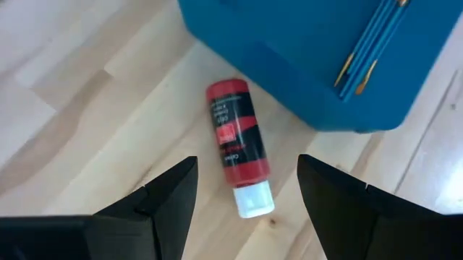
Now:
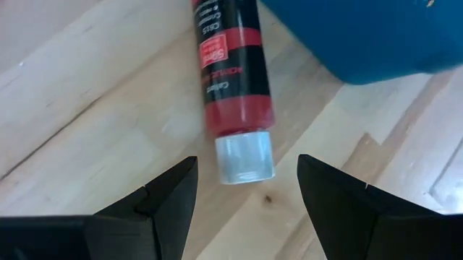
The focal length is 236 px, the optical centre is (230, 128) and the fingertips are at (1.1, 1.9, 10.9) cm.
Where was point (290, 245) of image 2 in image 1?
[291, 254]
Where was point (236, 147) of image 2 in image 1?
[247, 193]
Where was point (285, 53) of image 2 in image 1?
[274, 115]
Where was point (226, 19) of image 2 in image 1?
[231, 113]
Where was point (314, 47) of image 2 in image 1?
[292, 108]
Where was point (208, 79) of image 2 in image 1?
[224, 152]
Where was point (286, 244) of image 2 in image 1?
[288, 253]
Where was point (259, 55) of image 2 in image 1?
[254, 131]
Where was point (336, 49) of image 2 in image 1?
[307, 113]
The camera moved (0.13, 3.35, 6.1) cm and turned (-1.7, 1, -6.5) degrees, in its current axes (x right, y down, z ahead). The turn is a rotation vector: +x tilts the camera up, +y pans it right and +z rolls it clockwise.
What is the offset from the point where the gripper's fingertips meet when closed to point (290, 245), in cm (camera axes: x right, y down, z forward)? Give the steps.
In image 1: (291, 254)
Lens distortion: small
With the camera's turn undone = (291, 254) rotated by (1.7, -1, 6.5) degrees = (272, 250)
Shift in x = 272 - 290 = -18 px
Pixels from centre = 272 - 230 = 42 px
Depth = (focal length * move right - pixels from centre * move ahead) / shift = (236 * 0.13 - 42 * 6.1) / (-18) = (30.68 - 256.2) / (-18) = -225.52 / (-18) = 12.5 cm
Right of the camera = (x - centre x) * depth / focal length = (290 - 230) * 12.5 / 236 = 3.2 cm
Down from the camera = (y - centre y) * depth / focal length = (245 - 128) * 12.5 / 236 = 6.2 cm
From the fingertips = (right, down, depth) - fingertips = (3.2, 6.2, 12.5) - (1.1, 1.9, 10.9) = (2.1, 4.3, 1.6) cm
Between the fingers? no
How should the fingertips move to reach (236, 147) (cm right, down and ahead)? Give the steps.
In image 1: (247, 193)
Lens distortion: small
With the camera's turn undone = (247, 193) rotated by (1.7, -1, 6.5) degrees = (236, 187)
Shift in y = 187 - 147 = 40 px
Pixels from centre = 187 - 128 = 59 px
Depth = (focal length * move down - pixels from centre * move ahead) / shift = (236 * 3.35 - 59 * 6.1) / 40 = (790.6 - 359.9) / 40 = 430.7 / 40 = 10.8 cm
Right of the camera = (x - centre x) * depth / focal length = (236 - 230) * 10.8 / 236 = 0.3 cm
Down from the camera = (y - centre y) * depth / focal length = (147 - 128) * 10.8 / 236 = 0.9 cm
From the fingertips = (right, down, depth) - fingertips = (0.3, 0.9, 10.8) - (1.1, 1.9, 10.9) = (-0.8, -1.0, -0.1) cm
Between the fingers? yes
